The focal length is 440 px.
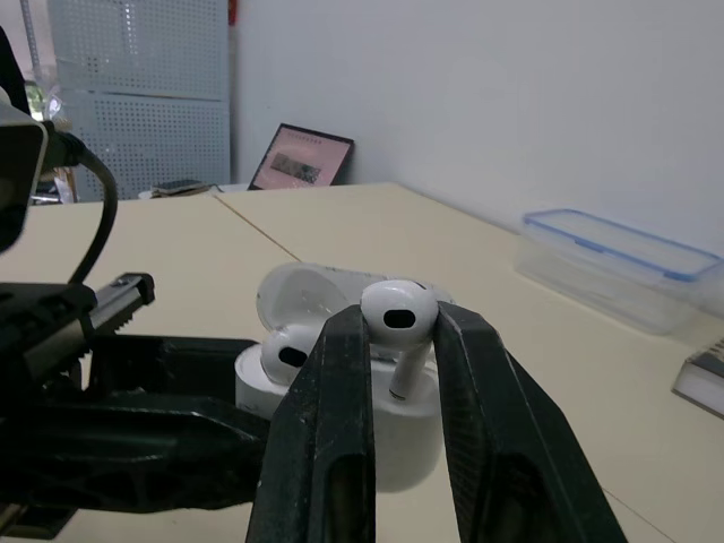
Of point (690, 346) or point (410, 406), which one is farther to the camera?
point (690, 346)

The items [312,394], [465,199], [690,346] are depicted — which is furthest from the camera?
[465,199]

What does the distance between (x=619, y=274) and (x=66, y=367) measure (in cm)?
48.7

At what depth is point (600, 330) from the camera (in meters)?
0.449

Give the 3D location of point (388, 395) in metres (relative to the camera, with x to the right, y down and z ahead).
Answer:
(0.006, 0.027, 0.098)

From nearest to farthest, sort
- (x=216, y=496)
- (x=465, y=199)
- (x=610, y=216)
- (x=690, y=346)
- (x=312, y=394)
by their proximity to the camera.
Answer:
(x=312, y=394), (x=216, y=496), (x=690, y=346), (x=610, y=216), (x=465, y=199)

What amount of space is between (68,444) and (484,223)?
2.285 feet

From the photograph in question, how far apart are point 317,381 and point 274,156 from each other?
3.699 feet

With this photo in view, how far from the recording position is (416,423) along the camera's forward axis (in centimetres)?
9.7

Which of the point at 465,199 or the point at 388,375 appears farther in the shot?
the point at 465,199

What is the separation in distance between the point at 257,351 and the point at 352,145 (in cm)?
89.0

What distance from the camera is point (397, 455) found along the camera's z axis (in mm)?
102

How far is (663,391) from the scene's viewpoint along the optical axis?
0.363 metres

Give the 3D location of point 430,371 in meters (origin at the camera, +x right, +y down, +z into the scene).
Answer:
(0.015, 0.023, 0.102)

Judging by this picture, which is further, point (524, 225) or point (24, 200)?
point (524, 225)

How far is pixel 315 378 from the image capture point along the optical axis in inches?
2.84

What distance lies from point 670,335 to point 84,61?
1399 millimetres

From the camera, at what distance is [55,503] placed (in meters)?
0.094

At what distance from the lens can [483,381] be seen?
6.9 cm

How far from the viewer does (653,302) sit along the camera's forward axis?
44.1 centimetres

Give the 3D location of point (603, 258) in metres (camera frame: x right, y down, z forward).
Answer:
(0.255, -0.016, 0.467)

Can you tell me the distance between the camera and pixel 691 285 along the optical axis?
1.381 ft

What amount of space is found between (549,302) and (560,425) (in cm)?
46.8
